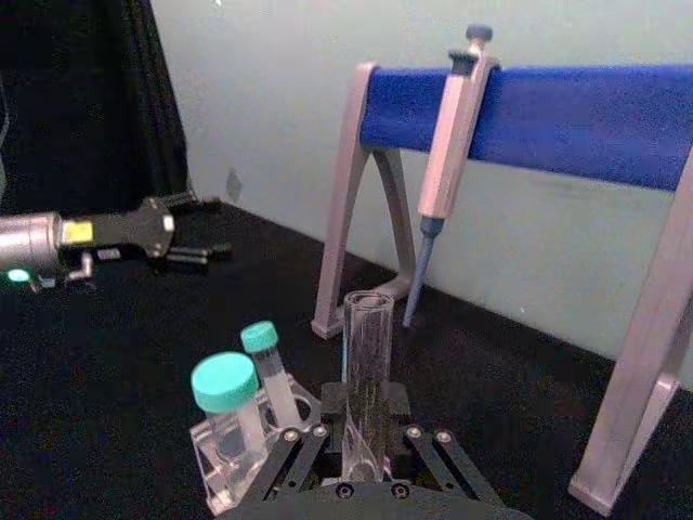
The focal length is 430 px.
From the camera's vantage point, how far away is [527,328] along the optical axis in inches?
18.62

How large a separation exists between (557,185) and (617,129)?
0.17 m

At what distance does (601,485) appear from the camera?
0.912 ft

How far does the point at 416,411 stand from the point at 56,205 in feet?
2.91

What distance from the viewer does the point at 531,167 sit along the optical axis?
0.977ft

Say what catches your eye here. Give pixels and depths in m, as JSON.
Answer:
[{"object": "test tube", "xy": [366, 358], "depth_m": 0.140}]

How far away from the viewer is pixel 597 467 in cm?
27.9

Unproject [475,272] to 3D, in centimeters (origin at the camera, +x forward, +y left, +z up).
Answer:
(51.7, -16.0, -1.5)

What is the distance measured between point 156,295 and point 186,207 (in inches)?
7.25

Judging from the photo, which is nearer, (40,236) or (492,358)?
(40,236)

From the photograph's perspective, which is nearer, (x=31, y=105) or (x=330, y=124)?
(x=330, y=124)

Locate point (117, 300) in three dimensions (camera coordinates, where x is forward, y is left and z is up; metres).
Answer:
(0.568, 0.304, -0.054)

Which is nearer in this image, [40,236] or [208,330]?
[40,236]

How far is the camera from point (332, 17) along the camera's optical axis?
1.800 ft

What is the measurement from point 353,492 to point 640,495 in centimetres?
29.7

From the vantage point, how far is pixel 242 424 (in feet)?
0.76

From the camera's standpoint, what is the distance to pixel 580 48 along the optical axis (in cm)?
36.1

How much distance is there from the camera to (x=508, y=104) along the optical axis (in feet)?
1.00
